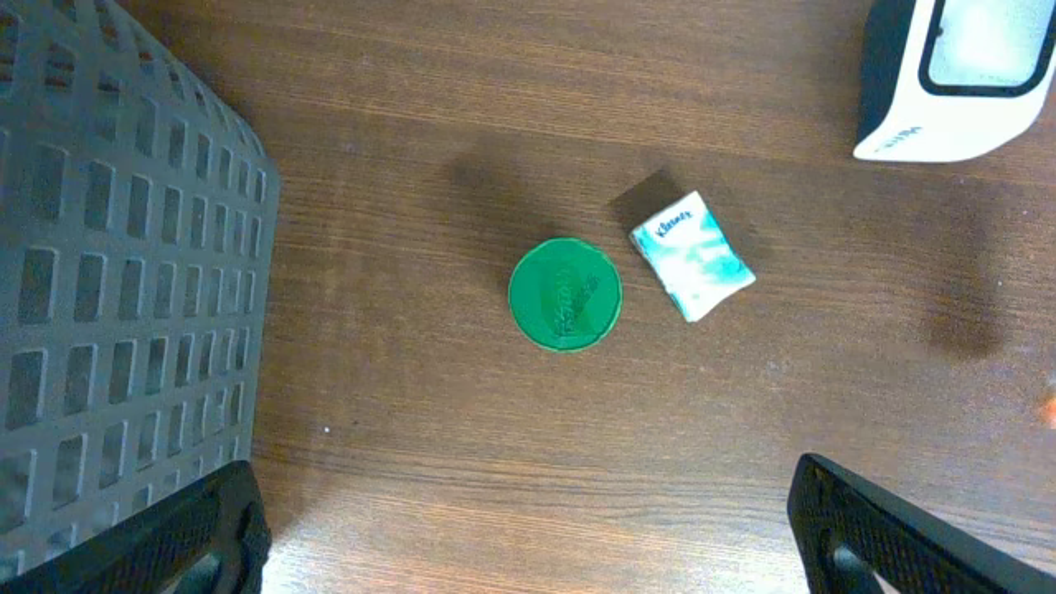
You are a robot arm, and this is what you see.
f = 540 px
How much jaw opening does the green-lidded jar require in cm?
Answer: My estimate is 6.5 centimeters.
Report the point-to-point distance between the grey basket seen at [141, 179] and the green-lidded jar seen at [566, 287]. Use cm.
Answer: About 21.5 centimeters.
